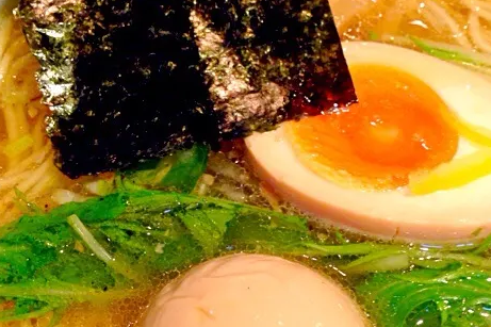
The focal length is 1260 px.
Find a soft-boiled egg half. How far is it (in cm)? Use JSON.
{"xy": [413, 150], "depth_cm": 20.8}
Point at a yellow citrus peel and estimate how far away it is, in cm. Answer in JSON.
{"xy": [488, 162], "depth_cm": 20.4}
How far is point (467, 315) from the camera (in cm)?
19.0
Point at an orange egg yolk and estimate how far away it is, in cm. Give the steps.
Position in the image: (379, 130)
Endpoints: (296, 149), (452, 115)
Span in the image = sqrt((452 - 296)^2 + (149 - 115)^2) = 160 px
Real span ≈ 2.6 cm
Depth = focal length * real span / span in the image = 1260 * 2.6 / 160 = 20.5 cm
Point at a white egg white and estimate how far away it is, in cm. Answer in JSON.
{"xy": [401, 201], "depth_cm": 20.0}
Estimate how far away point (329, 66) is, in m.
0.206
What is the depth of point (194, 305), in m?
0.182
